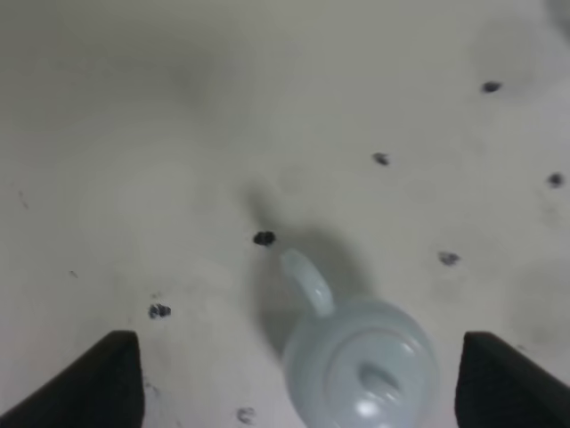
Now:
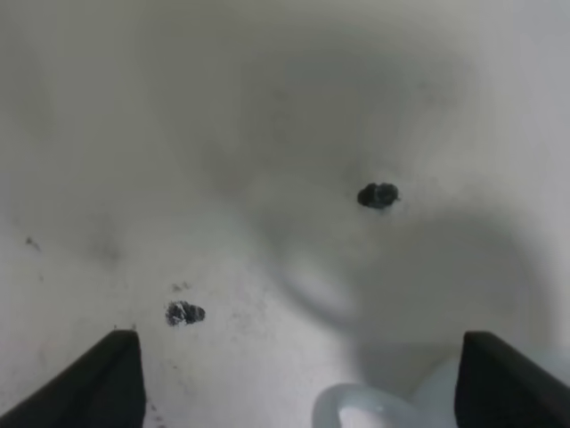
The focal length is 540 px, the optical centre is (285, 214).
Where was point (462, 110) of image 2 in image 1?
[296, 187]
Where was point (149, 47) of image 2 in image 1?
[128, 163]
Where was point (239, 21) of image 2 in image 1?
[175, 148]
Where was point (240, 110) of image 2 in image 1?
[177, 191]
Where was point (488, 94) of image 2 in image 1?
[309, 179]
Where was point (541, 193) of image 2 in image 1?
[345, 230]
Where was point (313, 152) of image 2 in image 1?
[218, 212]
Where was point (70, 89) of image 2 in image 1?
[87, 185]
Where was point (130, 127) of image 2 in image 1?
[118, 203]
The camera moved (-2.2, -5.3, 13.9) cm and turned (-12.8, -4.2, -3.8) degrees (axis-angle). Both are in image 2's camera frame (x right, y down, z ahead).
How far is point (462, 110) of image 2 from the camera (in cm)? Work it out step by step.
In image 1: (296, 187)
Lens distortion: small
With the camera's turn undone = (296, 187) rotated by (12.8, 4.2, 3.8) degrees = (343, 64)
Disparity in x = 343 - 462 = -119 px
Pixels from centre = 343 - 285 = 58 px
Depth = (focal length × move right - pixels from centre × move ahead) / disparity = (540 × (-2.2) - 58 × 13.9) / (-119) = (-1188 - 806.2) / (-119) = -1994.2 / (-119) = 16.8 cm
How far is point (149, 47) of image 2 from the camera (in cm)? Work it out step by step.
In image 1: (128, 163)
Lens distortion: small
With the camera's turn undone = (128, 163) rotated by (12.8, 4.2, 3.8) degrees = (172, 29)
Disparity in x = 172 - 149 = 23 px
Pixels from centre = 172 - 285 = -113 px
Depth = (focal length × move right - pixels from centre × move ahead) / disparity = (540 × (-2.2) - (-113) × 13.9) / 23 = (-1188 - (-1570.7)) / 23 = 382.7 / 23 = 16.6 cm
